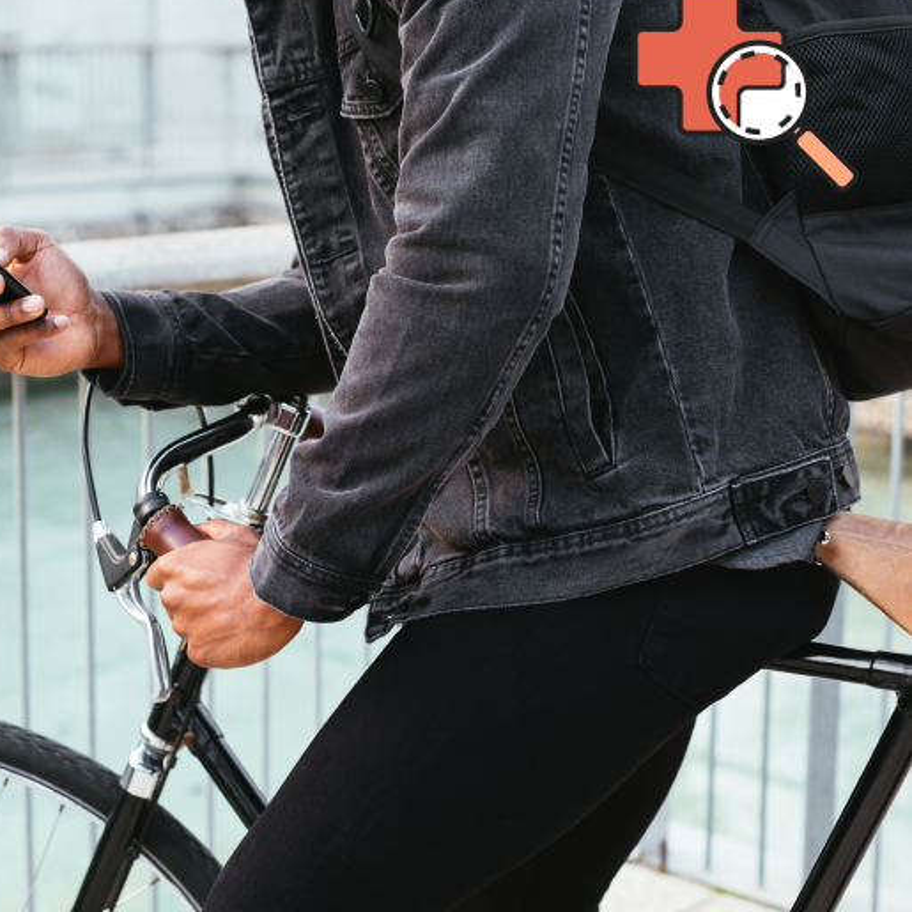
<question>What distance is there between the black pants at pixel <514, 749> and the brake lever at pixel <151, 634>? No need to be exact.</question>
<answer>33 centimeters</answer>
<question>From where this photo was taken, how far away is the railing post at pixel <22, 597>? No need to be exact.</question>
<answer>263 centimeters</answer>
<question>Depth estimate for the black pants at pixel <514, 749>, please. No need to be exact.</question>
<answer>159 centimeters</answer>
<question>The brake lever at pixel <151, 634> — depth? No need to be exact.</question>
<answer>176 centimeters</answer>
